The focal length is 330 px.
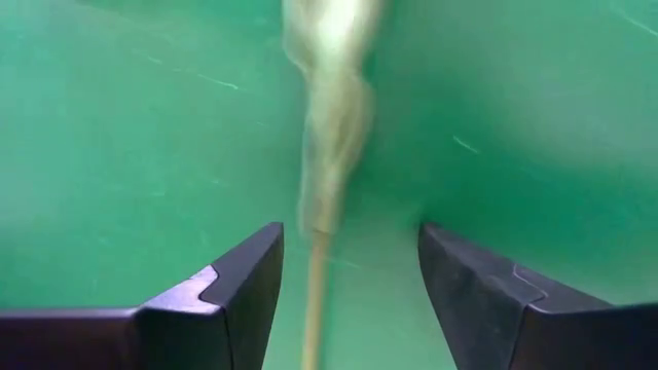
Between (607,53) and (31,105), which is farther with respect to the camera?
(31,105)

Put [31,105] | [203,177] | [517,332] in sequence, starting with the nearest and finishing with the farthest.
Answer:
[517,332] < [203,177] < [31,105]

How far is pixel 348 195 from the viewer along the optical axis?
0.12 metres

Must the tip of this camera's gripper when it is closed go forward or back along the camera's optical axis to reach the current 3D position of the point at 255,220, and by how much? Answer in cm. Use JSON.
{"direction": "forward", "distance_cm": 2.4}

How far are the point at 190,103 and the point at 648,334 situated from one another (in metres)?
0.14

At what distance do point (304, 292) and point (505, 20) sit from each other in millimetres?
113

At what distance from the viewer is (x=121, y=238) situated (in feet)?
0.54

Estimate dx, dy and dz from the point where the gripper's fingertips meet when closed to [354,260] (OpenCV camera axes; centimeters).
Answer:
(-0.1, 1.0, 1.3)

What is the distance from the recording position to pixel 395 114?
0.350 ft

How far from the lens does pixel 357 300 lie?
12.5 cm

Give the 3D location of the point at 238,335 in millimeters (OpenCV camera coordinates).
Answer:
(-17, 30, 64)

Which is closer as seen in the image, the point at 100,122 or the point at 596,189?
the point at 596,189

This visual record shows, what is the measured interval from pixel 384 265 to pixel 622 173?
7.4 centimetres

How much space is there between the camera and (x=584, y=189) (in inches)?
3.66

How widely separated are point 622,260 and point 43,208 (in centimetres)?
25.5

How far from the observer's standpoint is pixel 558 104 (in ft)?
0.30

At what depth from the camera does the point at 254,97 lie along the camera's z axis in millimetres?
123

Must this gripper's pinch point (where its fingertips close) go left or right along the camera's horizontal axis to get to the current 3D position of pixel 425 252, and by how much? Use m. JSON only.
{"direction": "right", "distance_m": 0.019}

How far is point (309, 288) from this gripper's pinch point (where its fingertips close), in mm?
35

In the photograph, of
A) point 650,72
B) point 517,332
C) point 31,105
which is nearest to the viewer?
point 517,332

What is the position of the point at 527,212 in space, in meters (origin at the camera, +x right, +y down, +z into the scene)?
(0.060, 0.009, 0.099)

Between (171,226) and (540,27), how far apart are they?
0.508 ft

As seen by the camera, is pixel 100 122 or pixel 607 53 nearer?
pixel 607 53

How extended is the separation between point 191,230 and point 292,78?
0.263 ft

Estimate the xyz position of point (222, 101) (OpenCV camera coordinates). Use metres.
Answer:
(-0.040, -0.031, 0.128)

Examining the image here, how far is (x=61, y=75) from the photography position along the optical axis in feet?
0.51

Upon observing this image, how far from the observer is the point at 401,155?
0.357 feet
